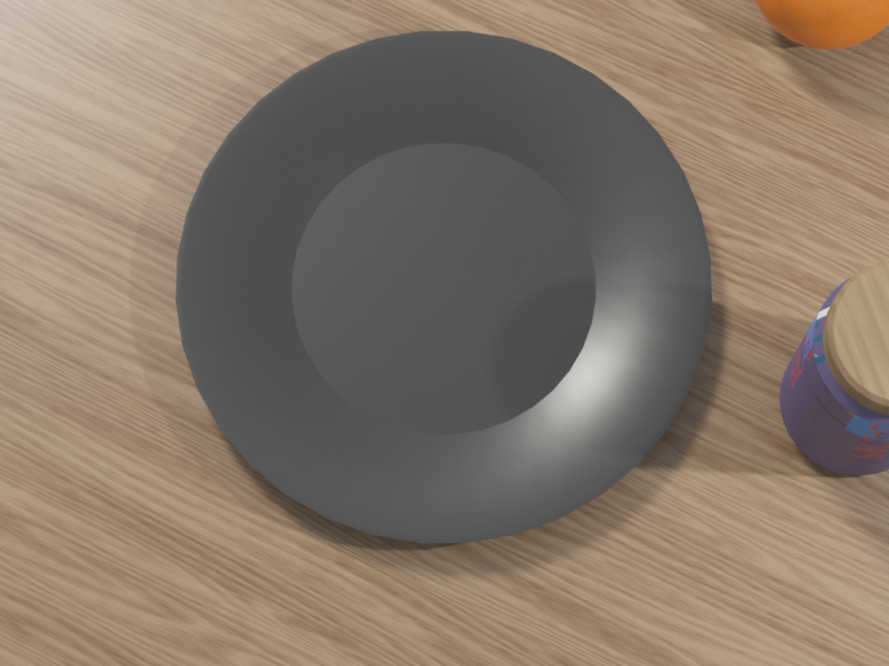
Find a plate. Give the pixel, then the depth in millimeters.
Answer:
(444, 286), 975 millimeters

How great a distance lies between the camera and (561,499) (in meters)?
0.94

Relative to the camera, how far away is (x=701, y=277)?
964 millimetres

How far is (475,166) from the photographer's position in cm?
98.9

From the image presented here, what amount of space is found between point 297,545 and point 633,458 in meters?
0.15

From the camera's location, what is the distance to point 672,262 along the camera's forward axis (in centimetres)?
96.8

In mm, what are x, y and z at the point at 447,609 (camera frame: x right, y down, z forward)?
(1, 116, 941)

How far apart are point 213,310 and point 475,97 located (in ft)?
0.49

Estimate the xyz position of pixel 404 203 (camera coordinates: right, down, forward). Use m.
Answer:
(-0.018, -0.057, 0.985)

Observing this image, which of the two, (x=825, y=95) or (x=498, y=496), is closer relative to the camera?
(x=498, y=496)

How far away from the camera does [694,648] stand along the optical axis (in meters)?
0.94

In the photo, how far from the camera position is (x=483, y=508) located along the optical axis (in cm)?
93.9

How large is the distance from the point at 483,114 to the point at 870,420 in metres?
0.23

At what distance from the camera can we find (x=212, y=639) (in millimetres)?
938

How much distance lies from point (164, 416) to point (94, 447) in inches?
1.28

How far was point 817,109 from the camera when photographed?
1001 millimetres
